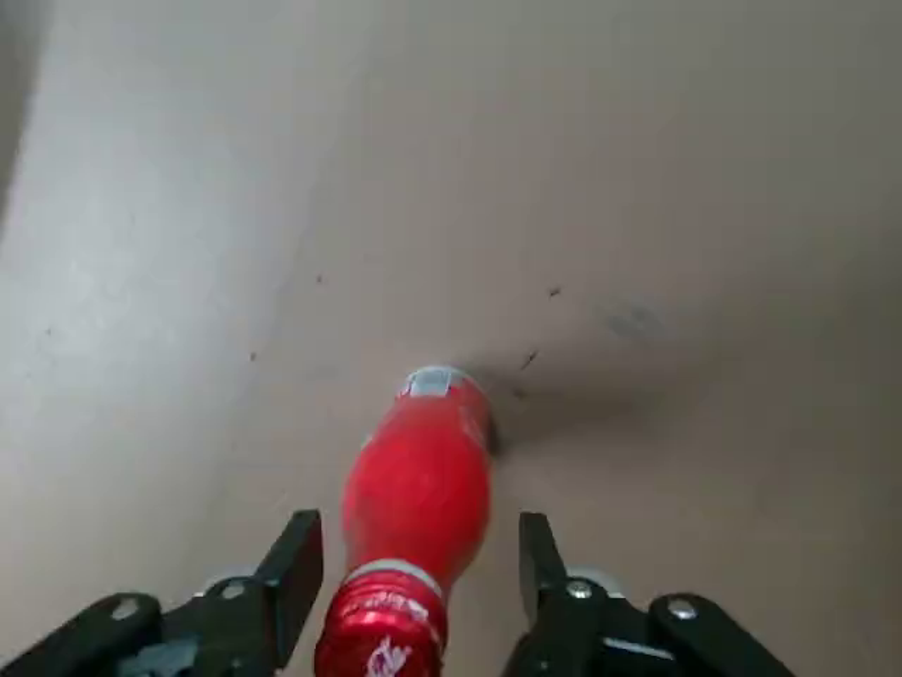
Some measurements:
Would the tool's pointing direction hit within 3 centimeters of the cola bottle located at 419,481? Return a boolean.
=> true
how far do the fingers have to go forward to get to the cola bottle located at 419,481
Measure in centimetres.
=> 0.9 centimeters
